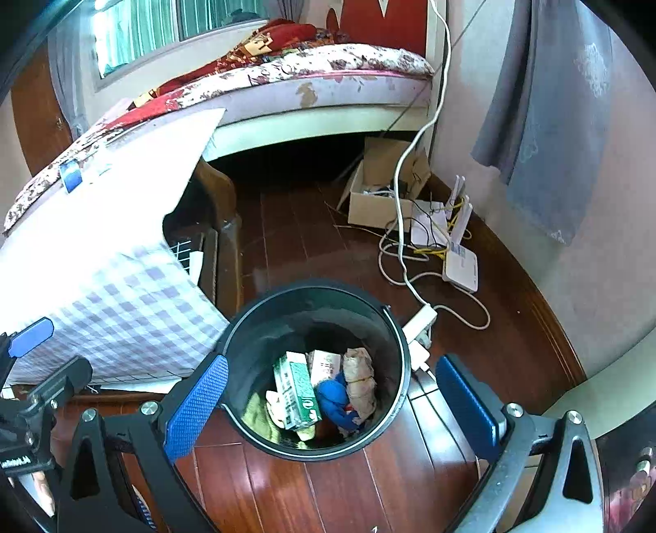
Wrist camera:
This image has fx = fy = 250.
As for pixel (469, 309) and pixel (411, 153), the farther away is pixel (411, 153).
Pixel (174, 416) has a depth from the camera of 0.062 m.
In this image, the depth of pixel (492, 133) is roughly 0.378 m.
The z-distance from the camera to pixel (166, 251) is 0.166 m.
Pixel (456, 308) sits 0.586 m from the camera.
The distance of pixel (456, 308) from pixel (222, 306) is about 0.569 m.
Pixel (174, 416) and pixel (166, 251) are 0.146 m apart.
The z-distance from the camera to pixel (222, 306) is 0.526 m.
